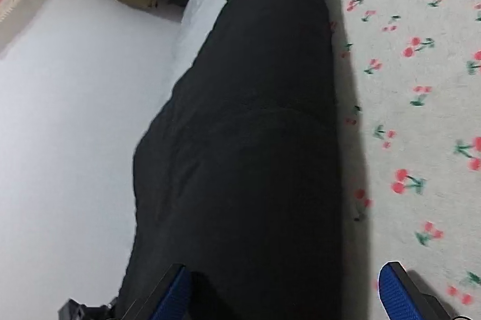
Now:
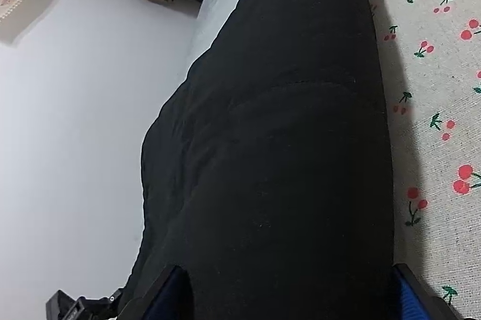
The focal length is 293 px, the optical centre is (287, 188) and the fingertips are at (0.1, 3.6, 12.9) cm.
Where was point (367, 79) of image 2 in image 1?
[318, 101]
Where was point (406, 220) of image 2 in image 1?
[354, 217]
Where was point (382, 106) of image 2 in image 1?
[333, 124]
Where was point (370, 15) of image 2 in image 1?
[329, 34]
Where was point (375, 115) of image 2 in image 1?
[326, 133]
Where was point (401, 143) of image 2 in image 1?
[351, 151]
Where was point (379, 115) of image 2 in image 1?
[330, 133]
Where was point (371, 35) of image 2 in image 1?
[325, 57]
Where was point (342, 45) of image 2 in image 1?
[294, 72]
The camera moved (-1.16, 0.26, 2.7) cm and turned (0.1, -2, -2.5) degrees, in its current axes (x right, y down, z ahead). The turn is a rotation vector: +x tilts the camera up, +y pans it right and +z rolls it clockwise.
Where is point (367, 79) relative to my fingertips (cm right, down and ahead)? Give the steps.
Same point in image 1: (318, 101)
Lens distortion: too large to triangulate
Depth: about 12.0 cm
Right of the camera: about 3.6 cm
Down from the camera: about -4.9 cm
From the fingertips = (right, down, depth) - fingertips = (3.6, -4.9, 12.0) - (0.1, 3.6, 12.9) = (3.5, -8.5, -0.9) cm
Between the fingers? no
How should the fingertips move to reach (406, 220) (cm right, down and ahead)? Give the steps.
Same point in image 1: (354, 217)
Lens distortion: too large to triangulate
Depth: about 11.3 cm
Right of the camera: about 4.9 cm
Down from the camera: about 1.3 cm
From the fingertips = (right, down, depth) - fingertips = (4.9, 1.3, 11.3) - (0.1, 3.6, 12.9) = (4.8, -2.3, -1.6) cm
Between the fingers? no
